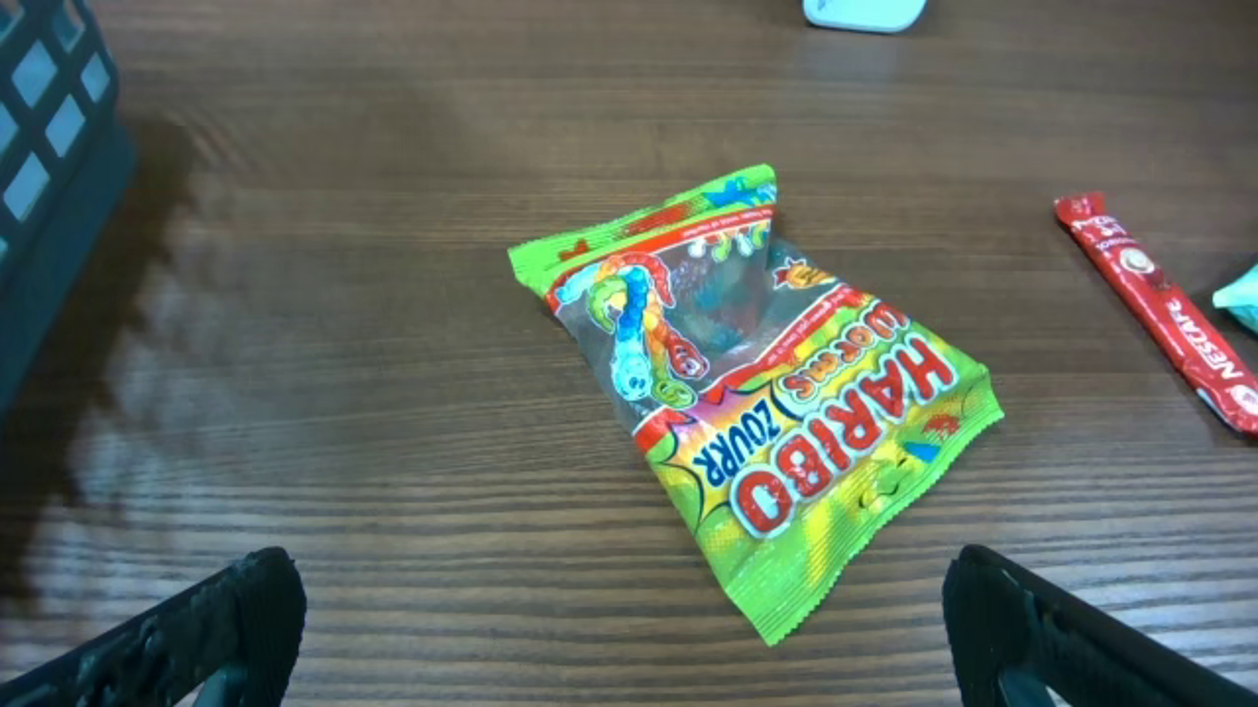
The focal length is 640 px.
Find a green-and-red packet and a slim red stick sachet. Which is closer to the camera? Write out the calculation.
Green-and-red packet: at (800, 405), depth ≈ 24.1 cm
Slim red stick sachet: at (1200, 352), depth ≈ 30.6 cm
Comparison: 24.1 < 30.6
Closer: green-and-red packet
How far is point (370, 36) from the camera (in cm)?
39.9
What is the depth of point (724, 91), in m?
0.403
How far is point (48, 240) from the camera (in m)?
0.252
